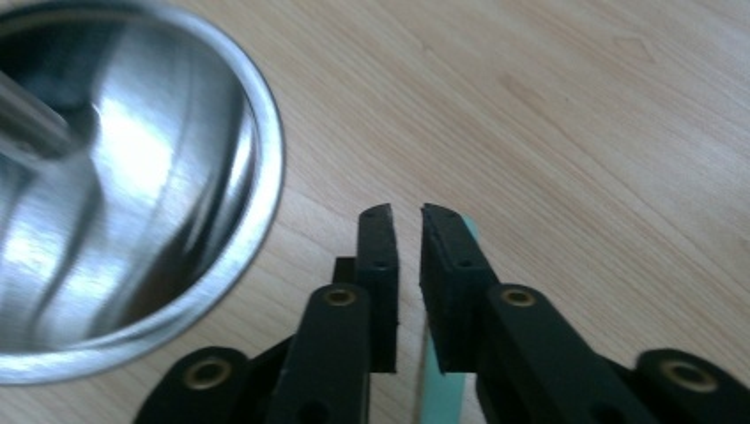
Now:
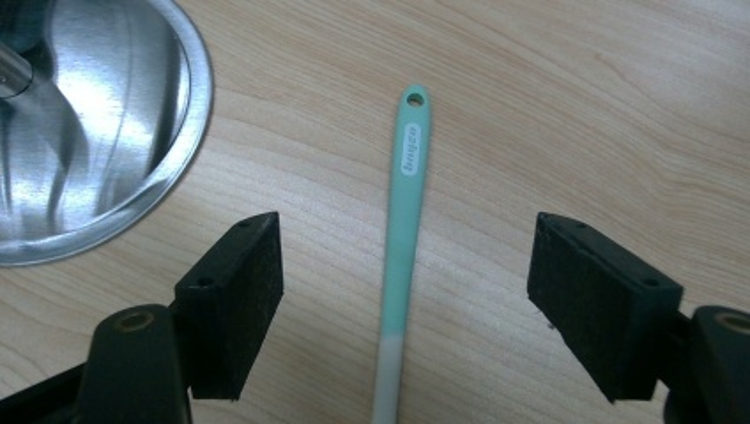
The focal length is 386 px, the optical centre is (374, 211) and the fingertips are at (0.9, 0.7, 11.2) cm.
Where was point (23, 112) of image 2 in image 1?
[45, 179]
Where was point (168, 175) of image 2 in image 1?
[198, 301]
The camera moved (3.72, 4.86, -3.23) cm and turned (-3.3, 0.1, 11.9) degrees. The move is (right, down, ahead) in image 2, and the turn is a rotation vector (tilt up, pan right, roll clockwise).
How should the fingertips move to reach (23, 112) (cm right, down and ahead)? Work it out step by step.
Match in image 1: (45, 179)
Lens distortion: small
Without the rotation = (45, 179) rotated by (3.3, -0.1, -11.9) degrees = (42, 226)
Parallax in y = 226 - 112 = 114 px
Pixels from centre = 226 - 211 = 15 px
Depth = (focal length * move down - pixels from centre * move ahead) / parallax = (386 * 4.86 - 15 * (-3.23)) / 114 = (1875.96 - (-48.45)) / 114 = 1924.41 / 114 = 16.9 cm
Right of the camera = (x - centre x) * depth / focal length = (23 - 374) * 16.9 / 386 = -15.4 cm
Down from the camera = (y - centre y) * depth / focal length = (112 - 211) * 16.9 / 386 = -4.3 cm
From the fingertips = (right, down, depth) - fingertips = (-15.4, -4.3, 16.9) - (0.9, 0.7, 11.2) = (-16.3, -5.0, 5.7) cm
Between the fingers? no
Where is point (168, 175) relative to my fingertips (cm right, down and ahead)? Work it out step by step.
Match in image 1: (198, 301)
Lens distortion: small
Without the rotation = (198, 301) rotated by (3.3, -0.1, -11.9) degrees = (219, 312)
Parallax in y = 312 - 175 = 137 px
Pixels from centre = 312 - 211 = 101 px
Depth = (focal length * move down - pixels from centre * move ahead) / parallax = (386 * 4.86 - 101 * (-3.23)) / 137 = (1875.96 - (-326.23)) / 137 = 2202.19 / 137 = 16.1 cm
Right of the camera = (x - centre x) * depth / focal length = (168 - 374) * 16.1 / 386 = -8.6 cm
Down from the camera = (y - centre y) * depth / focal length = (175 - 211) * 16.1 / 386 = -1.5 cm
From the fingertips = (right, down, depth) - fingertips = (-8.6, -1.5, 16.1) - (0.9, 0.7, 11.2) = (-9.5, -2.2, 4.9) cm
Between the fingers? no
